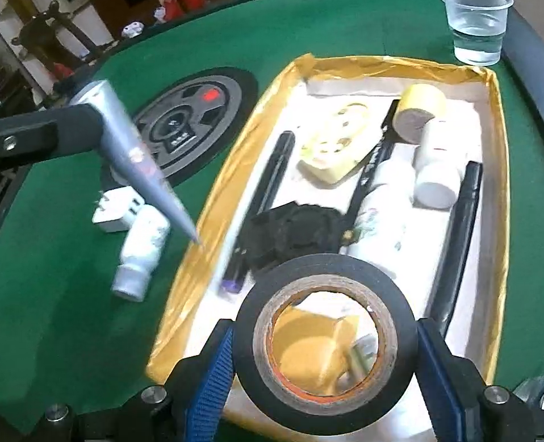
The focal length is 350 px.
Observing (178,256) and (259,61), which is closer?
(178,256)

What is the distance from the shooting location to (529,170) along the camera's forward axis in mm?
210

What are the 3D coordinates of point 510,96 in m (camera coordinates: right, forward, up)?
(0.213, 0.255, 0.120)

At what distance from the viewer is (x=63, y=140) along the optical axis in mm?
109

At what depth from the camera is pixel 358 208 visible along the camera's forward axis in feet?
0.745

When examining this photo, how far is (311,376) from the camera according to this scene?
0.162 metres

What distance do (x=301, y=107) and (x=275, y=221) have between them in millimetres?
140

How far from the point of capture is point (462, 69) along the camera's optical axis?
0.237m

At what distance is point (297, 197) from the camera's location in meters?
0.269

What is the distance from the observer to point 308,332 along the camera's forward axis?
0.598ft

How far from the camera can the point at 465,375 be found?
0.242 ft

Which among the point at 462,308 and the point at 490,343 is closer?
the point at 490,343

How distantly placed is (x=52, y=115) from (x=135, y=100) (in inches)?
17.75

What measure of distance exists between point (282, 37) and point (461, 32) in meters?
0.254

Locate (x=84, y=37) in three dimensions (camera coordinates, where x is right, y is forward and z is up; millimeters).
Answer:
(-665, 967, 629)

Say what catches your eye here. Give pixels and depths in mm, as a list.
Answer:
- tube (132,155): 135 mm
- yellow tape roll (424,107): 225 mm
- black tape roll (327,349): 171 mm
- white bottle (143,252): 270 mm
- yellow socket (336,144): 250 mm

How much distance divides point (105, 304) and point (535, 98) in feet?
1.416

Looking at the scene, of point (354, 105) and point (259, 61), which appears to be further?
point (259, 61)
